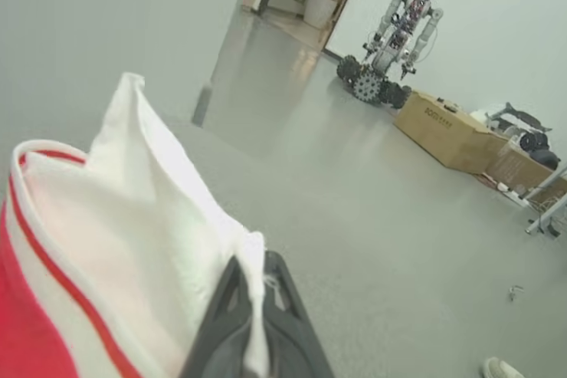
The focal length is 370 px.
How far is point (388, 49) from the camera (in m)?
2.617
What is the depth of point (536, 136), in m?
2.408
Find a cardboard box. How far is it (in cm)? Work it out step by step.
Pixel: (459, 142)
Endpoints: (404, 106), (491, 162)
Size in pixels = √((491 - 404)² + (162 - 106)²) = 103 px
Real size ≈ 63.7 cm
Depth = focal length × real size / size in pixels = 370 × 63.7 / 103 = 228.8 cm
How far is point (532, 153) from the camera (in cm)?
236.3
